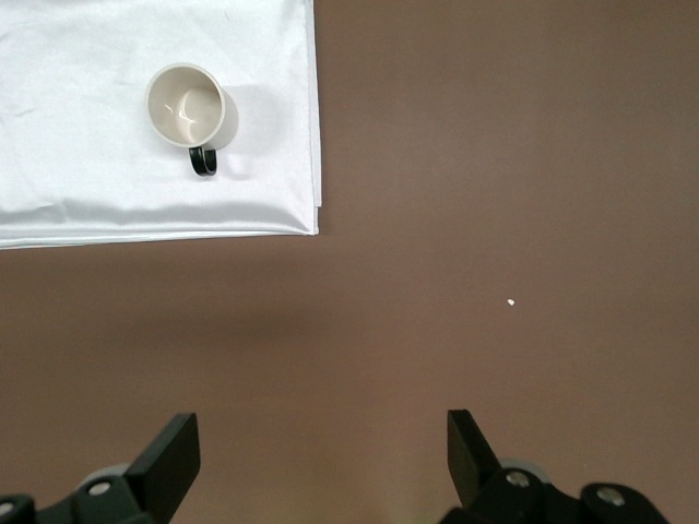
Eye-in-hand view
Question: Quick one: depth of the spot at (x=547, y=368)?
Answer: 62.6cm

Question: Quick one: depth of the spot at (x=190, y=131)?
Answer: 57.5cm

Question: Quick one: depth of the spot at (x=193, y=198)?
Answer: 57.8cm

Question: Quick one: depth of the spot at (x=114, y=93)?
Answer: 56.8cm

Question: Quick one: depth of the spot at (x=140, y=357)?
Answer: 61.4cm

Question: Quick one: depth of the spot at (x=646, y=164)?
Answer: 58.8cm

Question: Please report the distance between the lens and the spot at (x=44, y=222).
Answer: 57.5cm

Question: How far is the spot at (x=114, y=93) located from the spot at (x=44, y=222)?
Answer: 20.1cm

